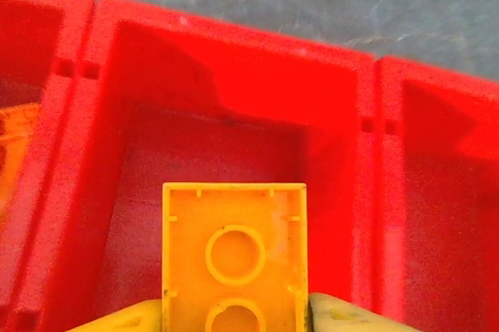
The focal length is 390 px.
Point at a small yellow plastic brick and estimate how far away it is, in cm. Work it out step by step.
Location: (234, 237)
Opposite edges: (163, 296), (307, 296)
Size in pixels = 307 - 163 = 144 px
Real size ≈ 3.1 cm
Depth = focal length * real size / size in pixels = 390 * 3.1 / 144 = 8.4 cm
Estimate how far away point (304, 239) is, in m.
0.09
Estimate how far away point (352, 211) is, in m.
0.15
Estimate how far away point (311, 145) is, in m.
0.20
